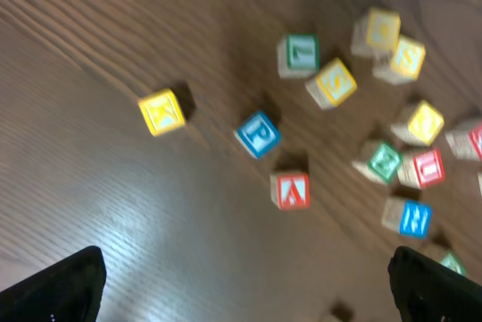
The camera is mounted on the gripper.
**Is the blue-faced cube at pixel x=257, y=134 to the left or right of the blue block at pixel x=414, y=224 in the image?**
left

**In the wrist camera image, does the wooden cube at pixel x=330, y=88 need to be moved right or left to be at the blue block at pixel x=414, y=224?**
right

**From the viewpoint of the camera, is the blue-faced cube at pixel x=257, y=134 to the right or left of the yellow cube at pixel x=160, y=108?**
right

